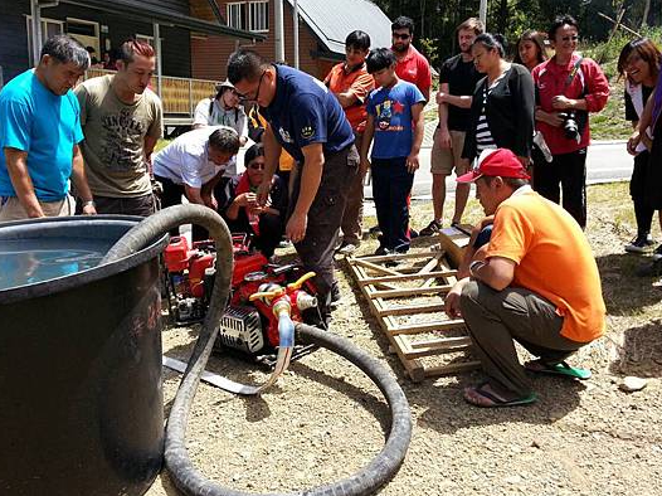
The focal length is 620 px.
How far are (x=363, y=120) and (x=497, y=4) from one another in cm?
4724

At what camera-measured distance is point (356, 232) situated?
5893mm

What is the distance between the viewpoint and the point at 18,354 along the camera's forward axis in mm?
1839

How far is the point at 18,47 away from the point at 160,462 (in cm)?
1518

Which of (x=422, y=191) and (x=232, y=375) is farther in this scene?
(x=422, y=191)

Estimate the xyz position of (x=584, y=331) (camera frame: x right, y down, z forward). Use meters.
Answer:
(1.20, 0.39, 2.89)

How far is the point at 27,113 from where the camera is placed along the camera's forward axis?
3380 mm

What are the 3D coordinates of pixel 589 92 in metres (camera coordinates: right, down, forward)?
(2.01, -1.21, 4.75)

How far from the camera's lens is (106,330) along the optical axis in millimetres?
2025

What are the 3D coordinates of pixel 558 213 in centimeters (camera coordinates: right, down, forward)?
(108, -16, 292)

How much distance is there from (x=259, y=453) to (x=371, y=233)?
3.85 m

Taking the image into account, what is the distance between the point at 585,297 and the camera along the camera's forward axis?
290 centimetres

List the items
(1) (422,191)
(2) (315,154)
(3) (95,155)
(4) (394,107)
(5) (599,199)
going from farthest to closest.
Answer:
(1) (422,191), (5) (599,199), (4) (394,107), (3) (95,155), (2) (315,154)

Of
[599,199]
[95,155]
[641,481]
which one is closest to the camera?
[641,481]

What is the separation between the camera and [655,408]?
2.98 meters

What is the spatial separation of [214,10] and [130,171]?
18754 millimetres

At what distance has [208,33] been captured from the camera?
20077 mm

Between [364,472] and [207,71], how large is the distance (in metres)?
26.5

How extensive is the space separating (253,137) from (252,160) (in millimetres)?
1181

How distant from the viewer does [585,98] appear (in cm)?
472

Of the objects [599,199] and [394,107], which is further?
[599,199]

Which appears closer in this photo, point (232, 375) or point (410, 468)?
point (410, 468)

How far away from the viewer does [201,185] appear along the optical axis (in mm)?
4743
